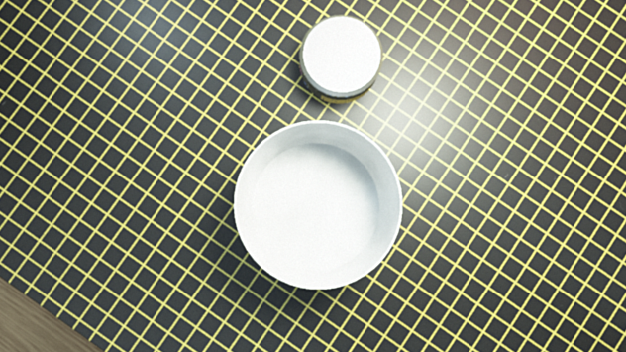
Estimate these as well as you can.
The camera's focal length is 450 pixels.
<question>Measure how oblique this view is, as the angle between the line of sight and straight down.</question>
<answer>approx. 6°</answer>
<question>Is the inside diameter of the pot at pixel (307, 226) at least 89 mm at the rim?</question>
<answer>yes</answer>
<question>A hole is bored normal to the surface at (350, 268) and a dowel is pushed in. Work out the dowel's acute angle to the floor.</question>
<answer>approx. 8°</answer>
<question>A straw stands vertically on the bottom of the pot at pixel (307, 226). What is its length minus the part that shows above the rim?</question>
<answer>approx. 71 mm</answer>
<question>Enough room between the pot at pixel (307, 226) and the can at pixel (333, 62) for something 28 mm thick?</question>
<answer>yes</answer>
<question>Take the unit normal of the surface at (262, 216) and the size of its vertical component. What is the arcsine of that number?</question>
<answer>approx. 90°</answer>
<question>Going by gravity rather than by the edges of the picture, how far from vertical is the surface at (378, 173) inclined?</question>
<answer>approx. 7°</answer>
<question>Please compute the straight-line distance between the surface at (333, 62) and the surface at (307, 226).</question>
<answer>approx. 168 mm</answer>
